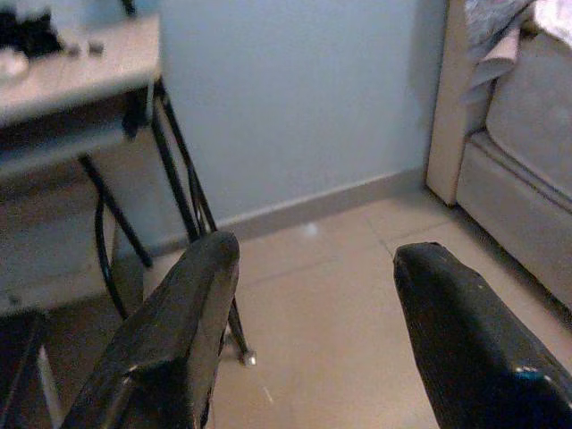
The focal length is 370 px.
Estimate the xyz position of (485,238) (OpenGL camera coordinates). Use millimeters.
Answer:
(553, -69, -1018)

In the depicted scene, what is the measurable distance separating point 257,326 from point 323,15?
2.525 feet

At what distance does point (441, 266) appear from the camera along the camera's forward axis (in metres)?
0.082

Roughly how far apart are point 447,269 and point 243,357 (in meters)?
0.876

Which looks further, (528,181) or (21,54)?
(528,181)

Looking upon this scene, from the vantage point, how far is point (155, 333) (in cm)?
6.1

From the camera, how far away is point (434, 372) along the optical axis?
0.252 ft

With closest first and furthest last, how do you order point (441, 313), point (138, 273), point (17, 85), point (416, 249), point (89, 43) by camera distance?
point (441, 313), point (416, 249), point (17, 85), point (89, 43), point (138, 273)

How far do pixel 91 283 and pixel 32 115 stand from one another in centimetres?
44.7

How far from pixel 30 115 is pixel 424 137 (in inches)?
39.85

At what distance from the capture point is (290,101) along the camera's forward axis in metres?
0.927

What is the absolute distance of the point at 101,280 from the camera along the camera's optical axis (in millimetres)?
764

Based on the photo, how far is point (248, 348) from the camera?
890 millimetres

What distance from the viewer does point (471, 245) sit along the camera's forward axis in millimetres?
1004

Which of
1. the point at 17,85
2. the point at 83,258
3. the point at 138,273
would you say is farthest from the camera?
the point at 138,273

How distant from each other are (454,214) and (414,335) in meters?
1.123

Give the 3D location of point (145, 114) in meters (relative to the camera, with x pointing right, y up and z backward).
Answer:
(-0.194, 0.133, -0.483)

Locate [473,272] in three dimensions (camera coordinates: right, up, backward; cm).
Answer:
(4.1, -1.3, -8.1)

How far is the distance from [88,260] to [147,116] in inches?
15.73

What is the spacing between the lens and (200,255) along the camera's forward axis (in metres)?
0.084

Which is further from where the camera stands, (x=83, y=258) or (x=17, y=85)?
(x=83, y=258)

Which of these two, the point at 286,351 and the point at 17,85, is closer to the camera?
the point at 17,85

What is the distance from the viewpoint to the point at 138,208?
97.2 cm
